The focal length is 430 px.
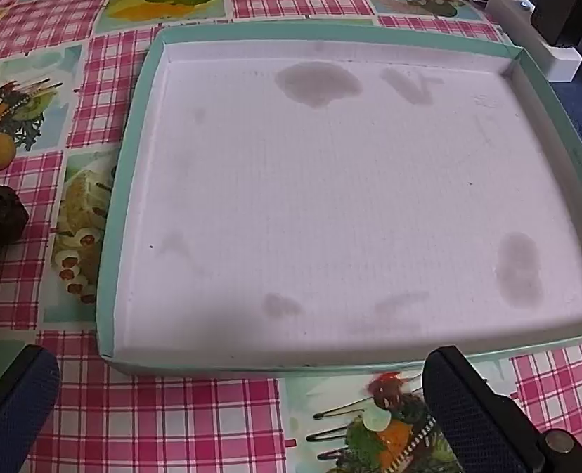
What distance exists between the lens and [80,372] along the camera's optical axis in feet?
0.601

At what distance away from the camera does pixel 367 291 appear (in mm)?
214

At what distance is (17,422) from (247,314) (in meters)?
0.138

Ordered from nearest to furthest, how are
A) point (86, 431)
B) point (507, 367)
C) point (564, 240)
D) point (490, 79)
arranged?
point (86, 431), point (507, 367), point (564, 240), point (490, 79)

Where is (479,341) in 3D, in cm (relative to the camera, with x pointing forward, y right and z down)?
(20.4, 9.8, 5.4)

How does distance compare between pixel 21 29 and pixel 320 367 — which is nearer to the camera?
pixel 320 367

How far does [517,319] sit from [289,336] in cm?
12.6

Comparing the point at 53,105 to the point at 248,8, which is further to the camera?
the point at 248,8

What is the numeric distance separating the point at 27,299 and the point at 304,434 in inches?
6.24

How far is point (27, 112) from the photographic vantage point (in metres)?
0.268

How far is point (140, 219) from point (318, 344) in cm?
11.5

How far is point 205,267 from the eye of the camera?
0.702 ft

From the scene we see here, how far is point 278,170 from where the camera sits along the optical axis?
0.246m

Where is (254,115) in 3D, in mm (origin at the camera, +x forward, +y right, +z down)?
(267, -22, -77)

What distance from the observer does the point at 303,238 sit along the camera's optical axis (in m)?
0.226

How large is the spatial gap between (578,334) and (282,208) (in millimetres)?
191

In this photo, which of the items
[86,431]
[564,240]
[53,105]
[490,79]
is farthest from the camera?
[490,79]

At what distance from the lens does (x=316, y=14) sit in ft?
1.073

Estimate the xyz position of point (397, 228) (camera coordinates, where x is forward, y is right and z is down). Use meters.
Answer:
(0.233, 0.059, -0.004)

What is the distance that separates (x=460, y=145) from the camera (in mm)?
268

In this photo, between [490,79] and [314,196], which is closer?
[314,196]

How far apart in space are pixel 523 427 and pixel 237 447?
0.446 feet

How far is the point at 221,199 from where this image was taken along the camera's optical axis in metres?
0.234
